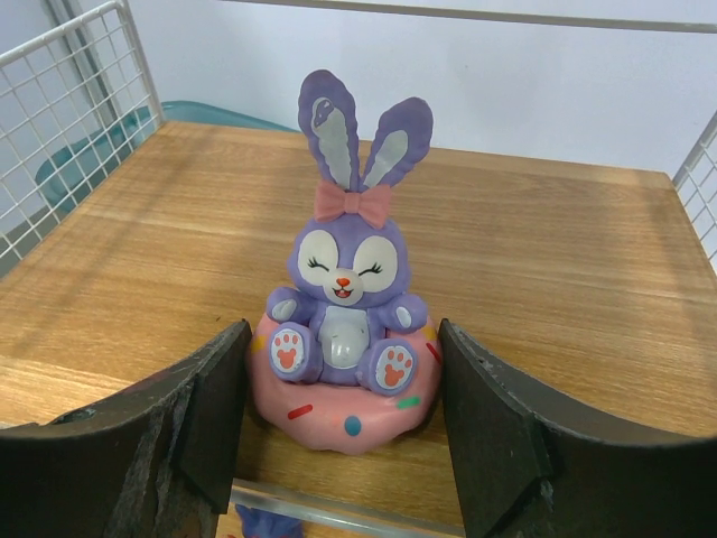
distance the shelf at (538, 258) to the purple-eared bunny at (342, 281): 0.104 meters.
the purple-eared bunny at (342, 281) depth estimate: 0.125 meters.
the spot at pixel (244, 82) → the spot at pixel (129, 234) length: 0.471 meters.
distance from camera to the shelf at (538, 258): 0.188 meters.
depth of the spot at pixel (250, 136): 0.260 meters.
